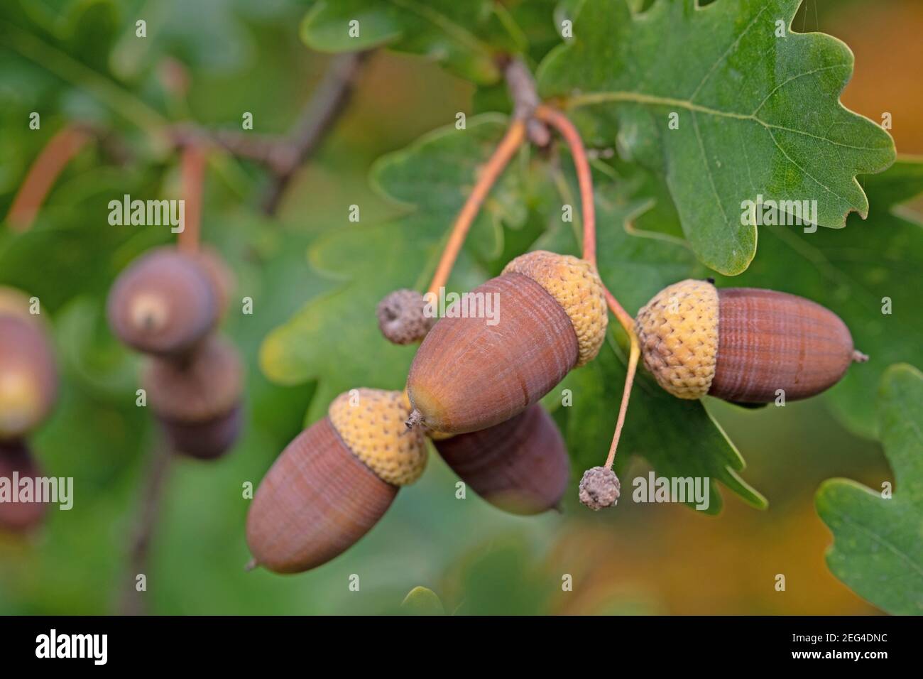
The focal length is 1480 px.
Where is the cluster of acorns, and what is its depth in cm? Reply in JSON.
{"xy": [510, 386], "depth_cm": 19.4}
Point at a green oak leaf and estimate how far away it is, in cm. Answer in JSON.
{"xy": [603, 377], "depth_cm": 22.9}
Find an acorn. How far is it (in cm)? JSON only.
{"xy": [742, 343], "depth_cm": 20.2}
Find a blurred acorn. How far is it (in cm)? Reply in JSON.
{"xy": [512, 462], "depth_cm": 21.4}
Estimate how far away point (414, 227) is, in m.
0.255
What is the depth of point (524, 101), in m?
0.248
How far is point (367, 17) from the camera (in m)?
0.258
